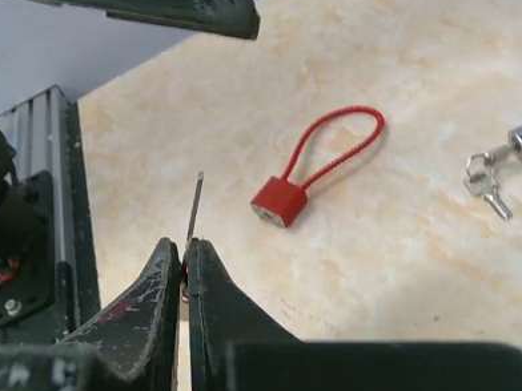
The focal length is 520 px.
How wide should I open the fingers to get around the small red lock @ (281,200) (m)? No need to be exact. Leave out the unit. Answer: 0.03
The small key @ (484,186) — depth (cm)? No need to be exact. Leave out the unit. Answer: 35
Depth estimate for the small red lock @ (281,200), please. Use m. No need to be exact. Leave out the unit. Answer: 0.40
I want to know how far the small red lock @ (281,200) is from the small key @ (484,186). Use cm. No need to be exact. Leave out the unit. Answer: 14
